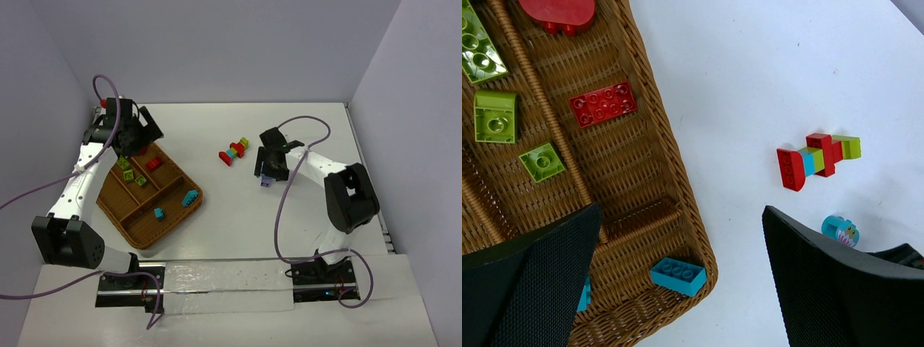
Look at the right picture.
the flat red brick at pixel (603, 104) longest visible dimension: 6.4 cm
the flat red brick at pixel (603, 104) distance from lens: 29.6 cm
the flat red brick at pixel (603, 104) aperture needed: 3.2 cm
